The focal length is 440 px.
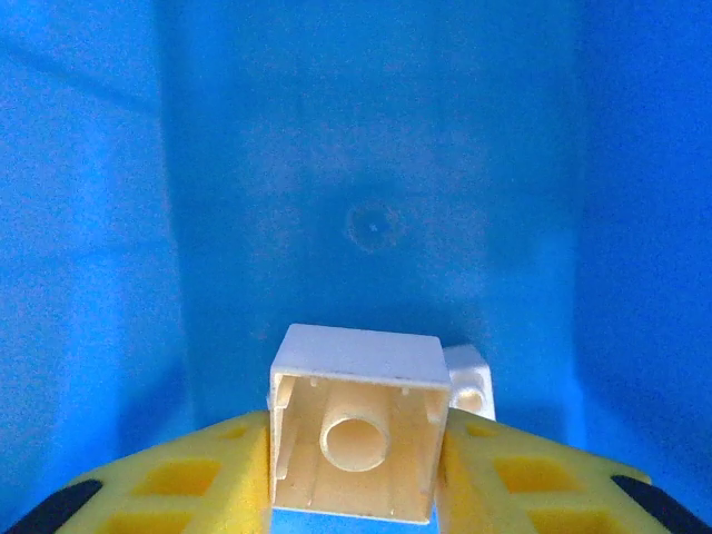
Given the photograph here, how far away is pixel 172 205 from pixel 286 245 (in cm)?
3.6

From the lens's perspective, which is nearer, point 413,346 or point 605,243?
point 413,346

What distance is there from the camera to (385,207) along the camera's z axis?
0.133 m

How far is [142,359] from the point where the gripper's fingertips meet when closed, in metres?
0.061

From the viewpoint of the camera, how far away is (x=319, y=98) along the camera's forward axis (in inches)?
5.01

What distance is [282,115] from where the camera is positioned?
128 millimetres

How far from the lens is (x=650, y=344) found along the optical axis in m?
0.105

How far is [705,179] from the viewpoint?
8.7cm

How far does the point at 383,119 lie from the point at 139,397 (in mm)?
102

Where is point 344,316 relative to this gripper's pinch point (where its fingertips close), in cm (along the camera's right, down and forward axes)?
(-0.2, -2.0, 4.5)

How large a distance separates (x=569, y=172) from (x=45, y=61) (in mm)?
133

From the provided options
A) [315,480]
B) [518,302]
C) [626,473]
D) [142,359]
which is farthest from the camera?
[518,302]

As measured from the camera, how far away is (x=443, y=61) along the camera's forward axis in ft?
0.410

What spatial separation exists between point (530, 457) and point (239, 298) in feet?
0.314

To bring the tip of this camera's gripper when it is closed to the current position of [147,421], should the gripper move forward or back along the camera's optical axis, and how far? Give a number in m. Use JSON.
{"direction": "forward", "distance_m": 0.024}

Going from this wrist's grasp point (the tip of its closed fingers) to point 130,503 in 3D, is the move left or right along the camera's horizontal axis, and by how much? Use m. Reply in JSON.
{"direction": "left", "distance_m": 0.030}

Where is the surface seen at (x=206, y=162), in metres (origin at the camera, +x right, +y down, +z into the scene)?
(-0.043, -0.032, 0.130)

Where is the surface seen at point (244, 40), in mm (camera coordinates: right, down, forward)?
(-30, -66, 125)

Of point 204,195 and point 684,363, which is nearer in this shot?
point 684,363

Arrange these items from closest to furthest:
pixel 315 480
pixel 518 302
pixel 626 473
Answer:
pixel 626 473 → pixel 315 480 → pixel 518 302

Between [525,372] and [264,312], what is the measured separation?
3.38 inches

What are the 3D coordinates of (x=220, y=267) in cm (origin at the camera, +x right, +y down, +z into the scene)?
(-4.0, 0.0, 13.7)

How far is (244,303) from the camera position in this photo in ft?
0.453

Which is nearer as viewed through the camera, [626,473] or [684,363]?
[626,473]

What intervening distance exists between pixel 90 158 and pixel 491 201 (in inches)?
4.19

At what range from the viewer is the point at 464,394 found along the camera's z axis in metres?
0.120

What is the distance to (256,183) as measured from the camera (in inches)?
5.19
